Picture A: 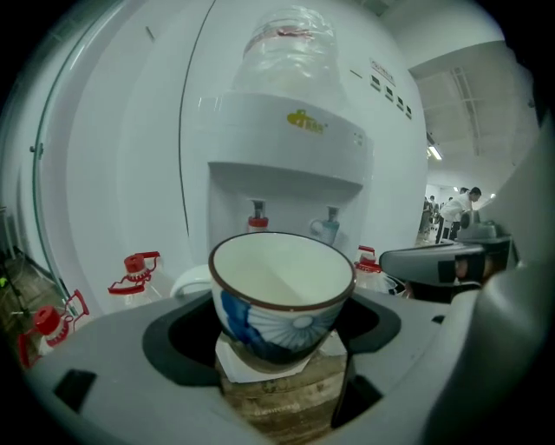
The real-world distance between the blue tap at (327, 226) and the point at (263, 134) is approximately 151 mm.
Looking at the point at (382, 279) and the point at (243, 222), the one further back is the point at (382, 279).
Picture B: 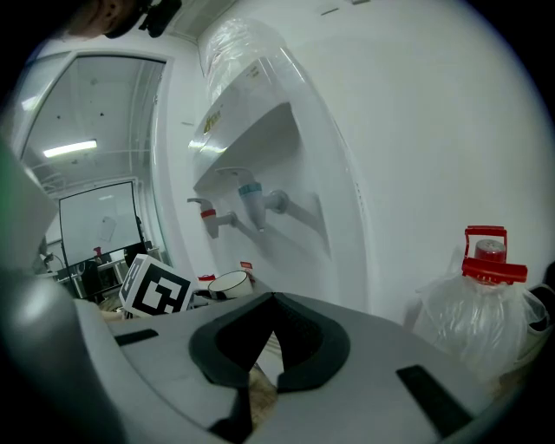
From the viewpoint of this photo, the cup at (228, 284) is 243 mm away.
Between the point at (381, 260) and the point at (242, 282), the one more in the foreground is the point at (242, 282).
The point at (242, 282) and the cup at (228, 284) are 51 mm apart.
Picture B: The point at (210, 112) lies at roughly 160 mm from the camera.
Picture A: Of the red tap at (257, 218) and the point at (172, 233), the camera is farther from the point at (172, 233).
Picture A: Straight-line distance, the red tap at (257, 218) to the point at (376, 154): 719 mm.
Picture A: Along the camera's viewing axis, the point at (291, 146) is 151 mm out.
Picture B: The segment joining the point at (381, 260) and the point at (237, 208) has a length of 370 mm.
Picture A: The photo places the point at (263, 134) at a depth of 140 mm.
